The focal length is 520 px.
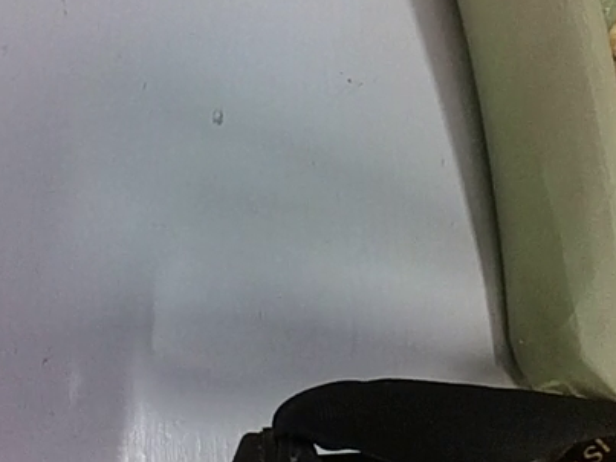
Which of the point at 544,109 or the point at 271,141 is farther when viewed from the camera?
the point at 544,109

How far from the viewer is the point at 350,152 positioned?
19.2 cm

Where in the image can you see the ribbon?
(447, 416)

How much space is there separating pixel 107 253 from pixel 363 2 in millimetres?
150

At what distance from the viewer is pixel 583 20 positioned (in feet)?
0.58

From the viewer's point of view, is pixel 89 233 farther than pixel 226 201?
No

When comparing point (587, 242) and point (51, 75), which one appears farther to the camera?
point (587, 242)

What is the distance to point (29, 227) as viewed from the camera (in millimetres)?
124

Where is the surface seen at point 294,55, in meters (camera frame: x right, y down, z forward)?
(-0.005, -0.064, 0.183)

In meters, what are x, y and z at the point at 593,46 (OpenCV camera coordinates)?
(0.117, -0.072, 0.180)

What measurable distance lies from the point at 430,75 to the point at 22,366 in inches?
7.90

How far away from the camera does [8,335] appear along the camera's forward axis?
118mm

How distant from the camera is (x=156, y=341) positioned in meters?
0.14

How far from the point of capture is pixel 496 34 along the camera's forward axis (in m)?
0.20

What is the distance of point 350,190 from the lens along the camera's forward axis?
0.19 meters

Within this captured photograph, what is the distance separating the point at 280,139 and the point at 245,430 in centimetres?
9.6

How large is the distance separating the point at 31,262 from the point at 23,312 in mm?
14

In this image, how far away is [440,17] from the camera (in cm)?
24.1
